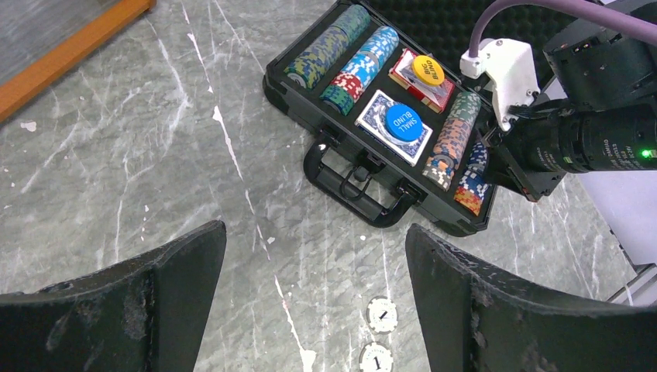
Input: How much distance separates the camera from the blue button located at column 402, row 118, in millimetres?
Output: 403 millimetres
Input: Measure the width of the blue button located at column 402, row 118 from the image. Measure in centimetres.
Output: 5 centimetres
